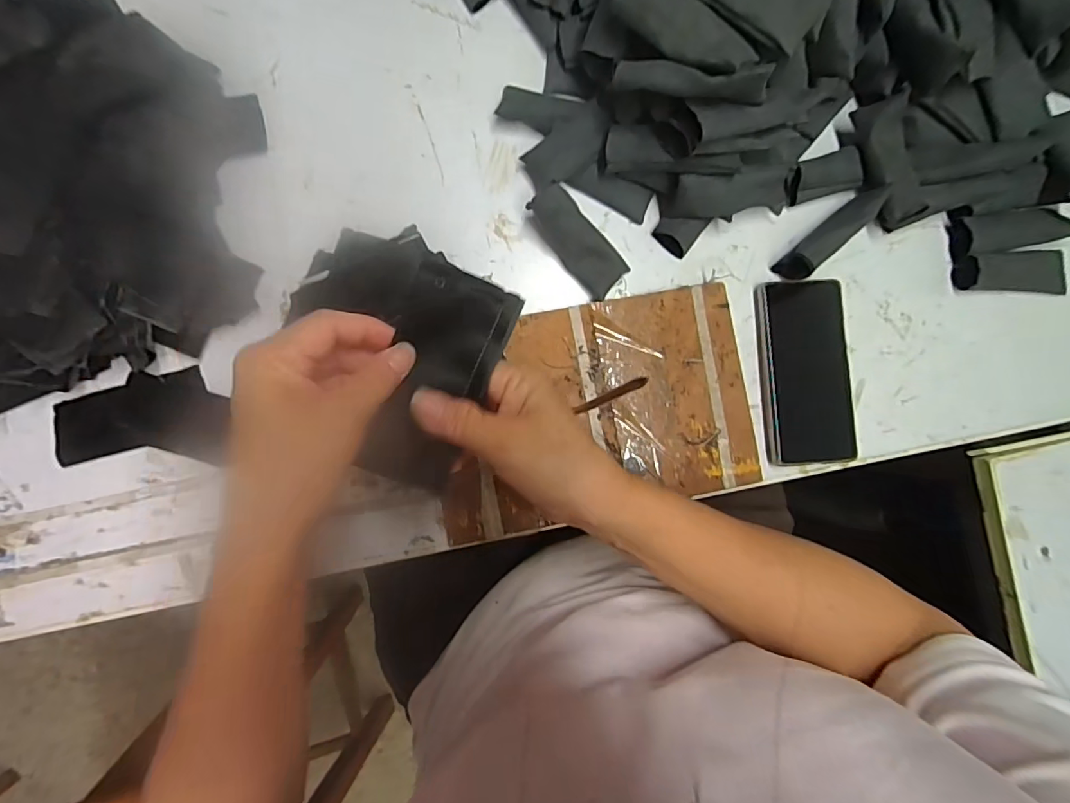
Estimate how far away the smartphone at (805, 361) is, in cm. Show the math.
Edges: (797, 281), (812, 463)
Physical size across the line of sight ≈ 16.0 cm
Size in pixels = sqrt((812 - 797)^2 + (463 - 281)^2) = 183 px
Focal length ≈ 500 px
Distance = focal length * physical size / size in pixels = 500 * 16.0 / 183 = 43.7 cm
